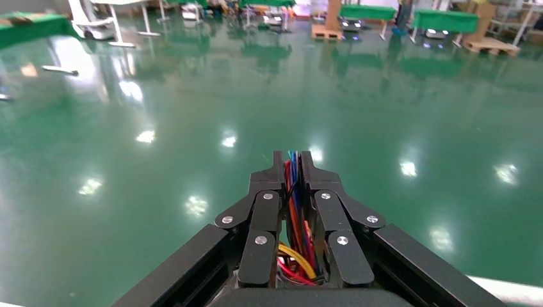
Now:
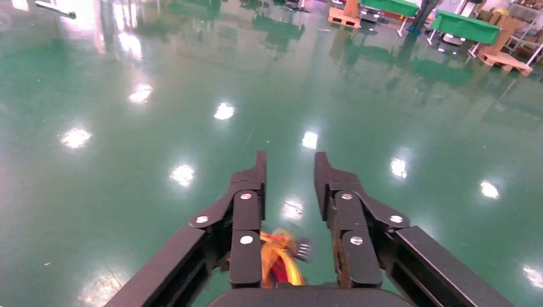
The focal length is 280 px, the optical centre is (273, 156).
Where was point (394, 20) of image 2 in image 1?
[375, 26]
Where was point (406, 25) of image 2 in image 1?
[388, 28]
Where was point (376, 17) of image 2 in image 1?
[357, 26]
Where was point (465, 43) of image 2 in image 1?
[448, 36]
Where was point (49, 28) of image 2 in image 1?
[56, 88]
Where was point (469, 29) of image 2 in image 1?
[448, 21]
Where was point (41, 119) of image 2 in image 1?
[57, 168]
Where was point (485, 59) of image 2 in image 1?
[471, 46]
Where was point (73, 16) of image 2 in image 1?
[76, 74]
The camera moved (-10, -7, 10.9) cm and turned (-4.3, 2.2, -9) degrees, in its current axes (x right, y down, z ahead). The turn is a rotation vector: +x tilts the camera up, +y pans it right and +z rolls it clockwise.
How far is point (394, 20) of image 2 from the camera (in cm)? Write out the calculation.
In image 1: (375, 26)
Lens distortion: small
With the camera's turn undone = (375, 26) rotated by (4.3, -2.2, 9) degrees = (387, 19)
Disparity in x = 387 - 394 = -7 px, too small to triangulate
Depth by eye ≈ 580.7 cm
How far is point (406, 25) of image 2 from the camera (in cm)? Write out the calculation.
In image 1: (388, 28)
Lens distortion: small
With the camera's turn undone = (388, 28) rotated by (4.3, -2.2, 9) degrees = (400, 24)
Disparity in x = 400 - 406 = -6 px, too small to triangulate
Depth by eye ≈ 588.5 cm
